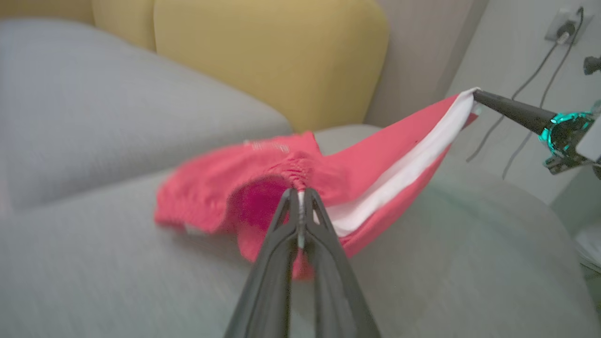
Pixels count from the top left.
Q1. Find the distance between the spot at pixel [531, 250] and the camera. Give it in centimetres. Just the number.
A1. 29.7

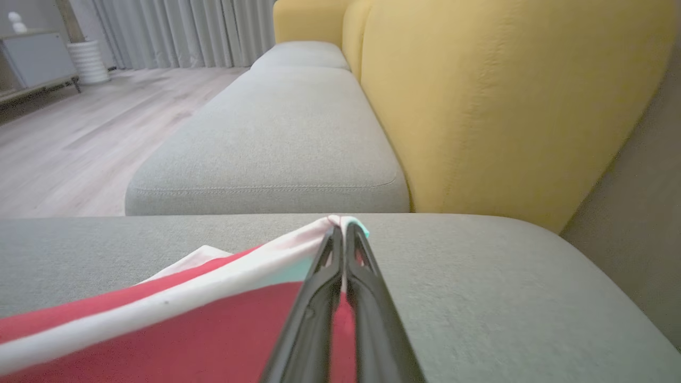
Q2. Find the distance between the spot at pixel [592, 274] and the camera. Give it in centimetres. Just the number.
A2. 29.4

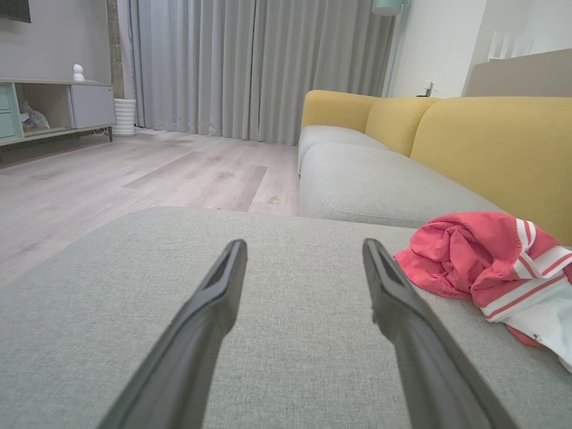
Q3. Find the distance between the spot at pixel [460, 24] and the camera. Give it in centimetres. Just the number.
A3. 184.2

